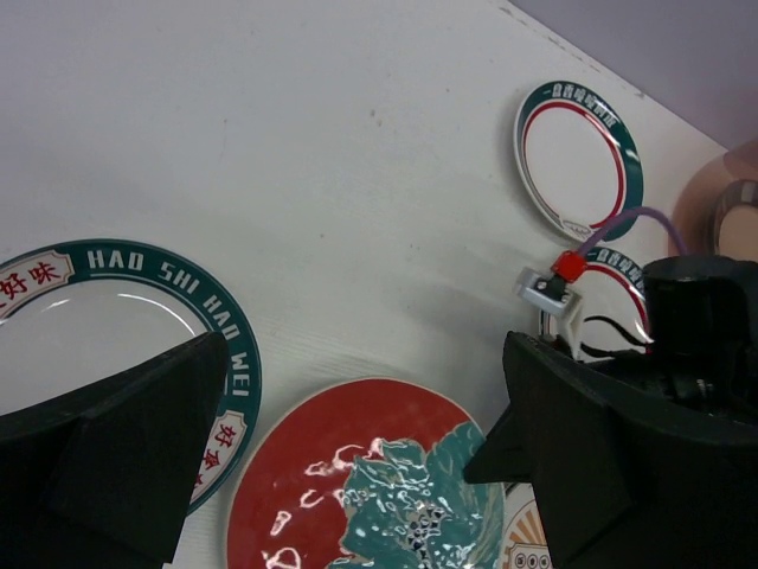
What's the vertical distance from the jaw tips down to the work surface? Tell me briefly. The tips are 0.229 m up.
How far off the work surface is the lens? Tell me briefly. It's 0.369 m up.
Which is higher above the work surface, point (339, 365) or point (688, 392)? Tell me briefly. It's point (688, 392).
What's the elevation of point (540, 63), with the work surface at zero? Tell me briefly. Its height is 0.000 m.
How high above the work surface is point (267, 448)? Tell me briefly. It's 0.022 m up.
